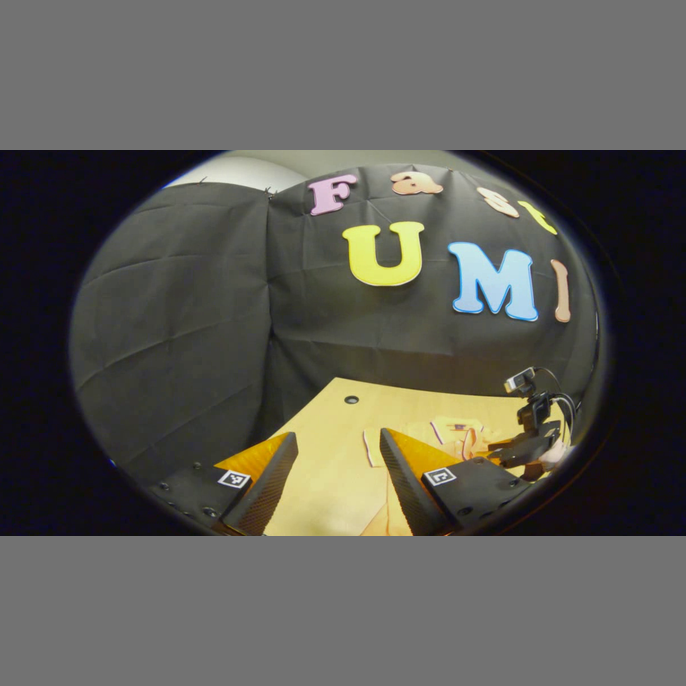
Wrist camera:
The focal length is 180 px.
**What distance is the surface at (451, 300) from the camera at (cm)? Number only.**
59.2

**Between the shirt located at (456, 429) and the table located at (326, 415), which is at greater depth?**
table

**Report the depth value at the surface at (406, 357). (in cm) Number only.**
72.3

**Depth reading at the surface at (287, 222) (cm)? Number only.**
76.3

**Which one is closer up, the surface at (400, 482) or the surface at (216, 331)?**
surface at (400, 482)

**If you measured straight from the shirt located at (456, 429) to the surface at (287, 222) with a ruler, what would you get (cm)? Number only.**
133.6

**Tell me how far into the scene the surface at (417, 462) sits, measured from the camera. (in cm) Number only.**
8.2

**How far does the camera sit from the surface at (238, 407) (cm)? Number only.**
78.9

